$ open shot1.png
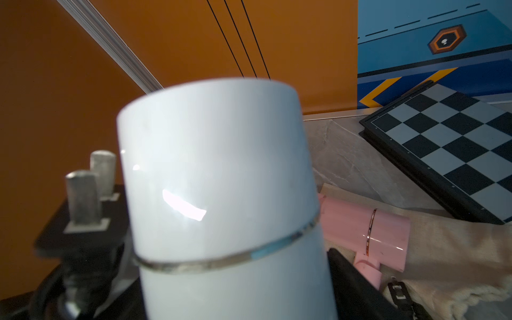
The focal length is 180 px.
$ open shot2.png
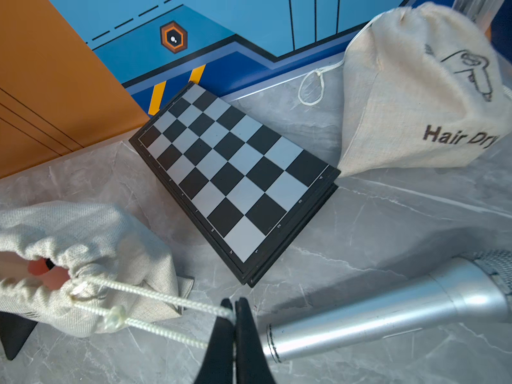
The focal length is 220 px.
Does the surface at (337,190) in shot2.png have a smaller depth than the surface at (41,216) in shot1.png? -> Yes
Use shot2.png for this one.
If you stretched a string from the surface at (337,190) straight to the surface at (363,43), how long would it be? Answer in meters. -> 0.192 metres
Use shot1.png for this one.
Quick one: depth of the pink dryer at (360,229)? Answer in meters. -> 0.250 metres
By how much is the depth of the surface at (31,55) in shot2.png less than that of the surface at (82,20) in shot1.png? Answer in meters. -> 0.157 metres
